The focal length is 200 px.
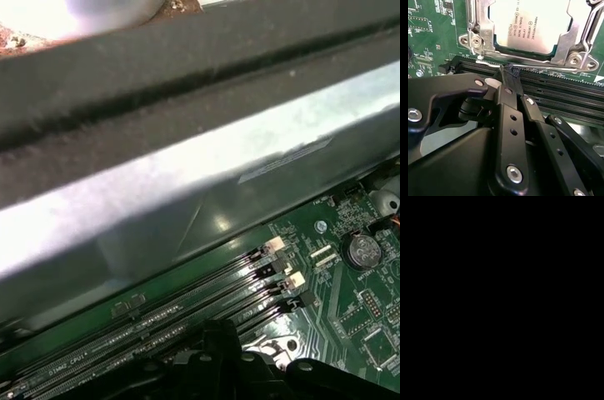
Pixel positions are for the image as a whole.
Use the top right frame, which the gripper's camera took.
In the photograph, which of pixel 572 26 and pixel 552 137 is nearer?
pixel 552 137

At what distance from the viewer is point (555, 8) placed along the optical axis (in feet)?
0.37

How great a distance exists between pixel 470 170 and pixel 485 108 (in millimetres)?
51

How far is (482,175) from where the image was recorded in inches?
2.65

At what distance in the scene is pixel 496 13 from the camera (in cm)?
12.2

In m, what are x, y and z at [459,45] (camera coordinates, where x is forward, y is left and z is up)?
(0.155, 0.037, 0.042)

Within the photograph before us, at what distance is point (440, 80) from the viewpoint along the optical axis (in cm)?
9.5

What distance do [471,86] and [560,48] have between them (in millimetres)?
64

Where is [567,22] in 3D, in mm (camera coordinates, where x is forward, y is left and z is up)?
(116, -36, 44)

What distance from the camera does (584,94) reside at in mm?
155

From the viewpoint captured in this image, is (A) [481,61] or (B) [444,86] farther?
(A) [481,61]

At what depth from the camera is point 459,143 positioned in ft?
0.24

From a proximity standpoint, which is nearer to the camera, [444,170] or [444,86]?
[444,170]

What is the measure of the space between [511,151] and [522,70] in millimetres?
92

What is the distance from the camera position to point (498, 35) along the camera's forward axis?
0.13 metres

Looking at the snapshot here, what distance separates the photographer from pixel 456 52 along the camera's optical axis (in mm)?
161

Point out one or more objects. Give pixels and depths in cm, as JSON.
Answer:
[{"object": "cpu cover", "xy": [482, 18], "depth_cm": 12.7}, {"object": "motherboard", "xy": [422, 15], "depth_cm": 14.5}]

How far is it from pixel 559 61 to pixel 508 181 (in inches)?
3.79
